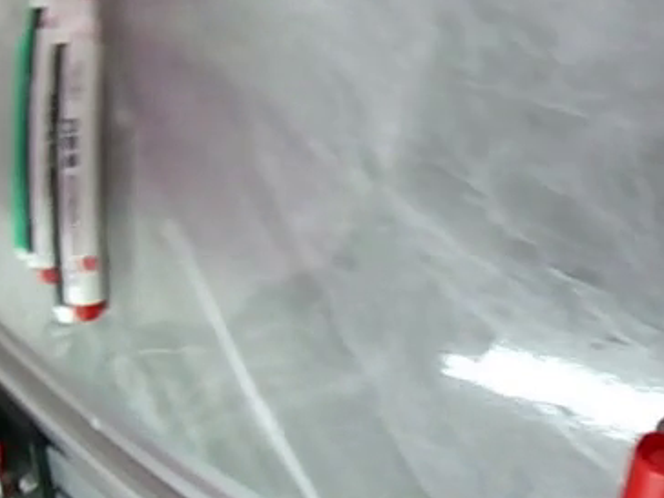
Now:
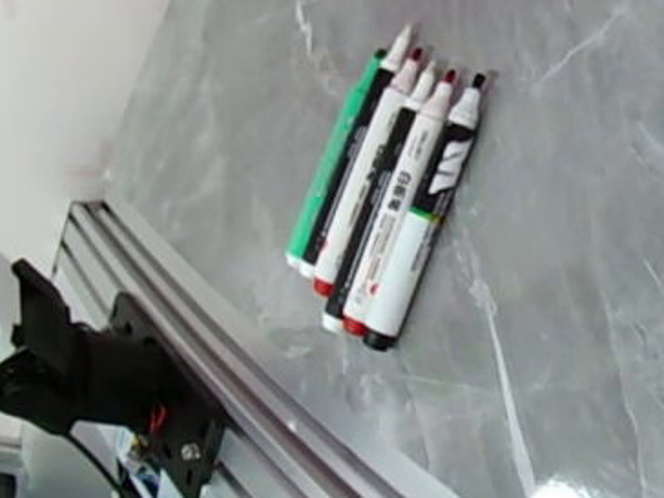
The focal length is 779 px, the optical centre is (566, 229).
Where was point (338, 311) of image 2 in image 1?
[63, 299]
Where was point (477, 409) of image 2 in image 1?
[210, 373]
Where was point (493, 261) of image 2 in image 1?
[173, 190]
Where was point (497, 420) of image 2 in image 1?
[232, 383]
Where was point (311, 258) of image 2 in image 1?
[31, 246]
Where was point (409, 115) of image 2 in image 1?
[62, 51]
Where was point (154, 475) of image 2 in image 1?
out of view
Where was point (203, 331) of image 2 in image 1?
out of view
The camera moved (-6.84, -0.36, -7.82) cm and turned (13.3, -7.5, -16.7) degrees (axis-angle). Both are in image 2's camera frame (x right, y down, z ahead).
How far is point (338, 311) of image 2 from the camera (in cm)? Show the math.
Match in image 1: (63, 299)
Lens distortion: too large to triangulate
Depth ~ 35.7 cm
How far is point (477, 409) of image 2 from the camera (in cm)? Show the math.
Match in image 1: (210, 373)
Lens distortion: too large to triangulate
Depth ~ 31.6 cm
